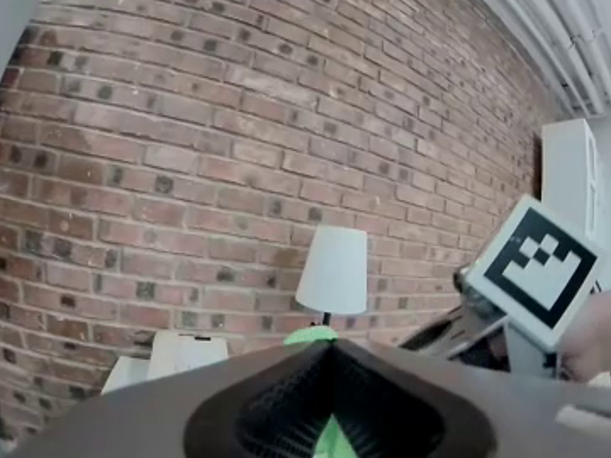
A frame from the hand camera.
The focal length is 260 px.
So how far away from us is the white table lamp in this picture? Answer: 19.9 inches
